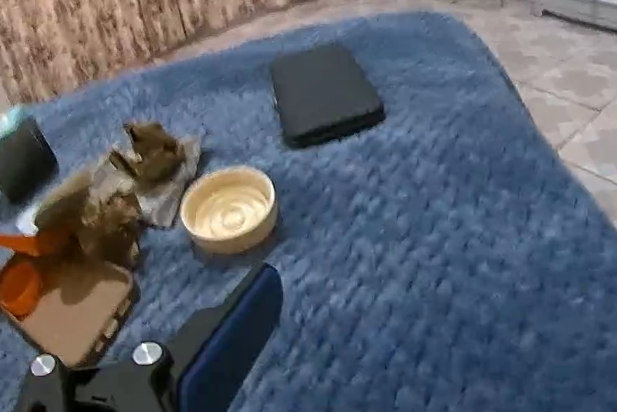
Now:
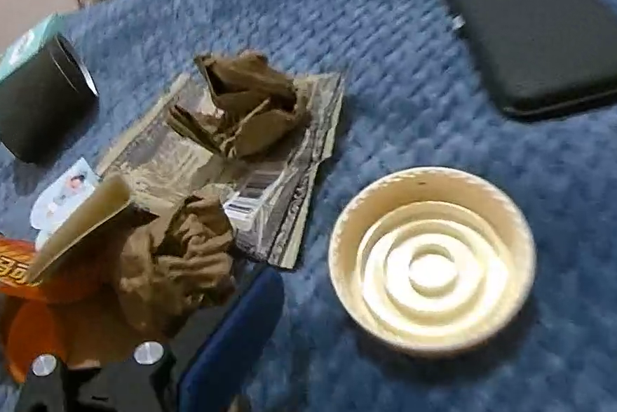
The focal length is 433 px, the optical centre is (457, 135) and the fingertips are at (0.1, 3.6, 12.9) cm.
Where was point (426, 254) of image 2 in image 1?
[230, 211]
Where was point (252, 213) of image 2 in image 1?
[152, 206]
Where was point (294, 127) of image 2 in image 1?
[177, 163]
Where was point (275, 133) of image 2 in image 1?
[166, 165]
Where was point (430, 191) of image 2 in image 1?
[233, 181]
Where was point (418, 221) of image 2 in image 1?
[228, 197]
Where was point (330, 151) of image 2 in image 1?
[194, 174]
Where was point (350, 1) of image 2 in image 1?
[218, 95]
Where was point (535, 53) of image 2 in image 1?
[310, 110]
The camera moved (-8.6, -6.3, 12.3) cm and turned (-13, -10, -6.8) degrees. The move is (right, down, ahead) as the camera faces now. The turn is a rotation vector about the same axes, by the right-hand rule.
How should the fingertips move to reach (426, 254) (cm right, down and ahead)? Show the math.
Same point in image 1: (230, 211)
Lens distortion: noticeable, but triangulation still works here
Corrected for the turn = (230, 211) rotated by (13, 10, 6.8) degrees = (319, 89)
Disparity in y = 89 - 254 = -165 px
Pixels from centre = 89 - 135 = -46 px
Depth = (focal length * move down - pixels from centre * move ahead) / disparity = (433 * (-6.3) - (-46) * 12.3) / (-165) = (-2727.9 - (-565.8)) / (-165) = -2162.1 / (-165) = 13.1 cm
Right of the camera = (x - centre x) * depth / focal length = (426 - 457) * 13.1 / 433 = -0.9 cm
Down from the camera = (y - centre y) * depth / focal length = (254 - 135) * 13.1 / 433 = 3.6 cm
Offset = (right, down, depth) - fingertips = (-0.9, 3.6, 13.1) - (0.1, 3.6, 12.9) = (-1.0, 0.0, 0.2) cm
Is that point where the fingertips would close? yes
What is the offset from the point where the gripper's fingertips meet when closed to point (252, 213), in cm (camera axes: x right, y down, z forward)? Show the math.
Same point in image 1: (152, 206)
Lens distortion: noticeable, but triangulation still works here
Corrected for the turn = (152, 206) rotated by (13, 10, 6.8) degrees = (254, 76)
Disparity in y = 76 - 213 = -137 px
Pixels from centre = 76 - 135 = -59 px
Depth = (focal length * move down - pixels from centre * move ahead) / disparity = (433 * (-6.3) - (-59) * 12.3) / (-137) = (-2727.9 - (-725.7)) / (-137) = -2002.2 / (-137) = 14.6 cm
Right of the camera ~ -7.6 cm
Down from the camera ~ 2.9 cm
Offset = (right, down, depth) - fingertips = (-7.6, 2.9, 14.6) - (0.1, 3.6, 12.9) = (-7.7, -0.7, 1.7) cm
Is that point where the fingertips would close? no
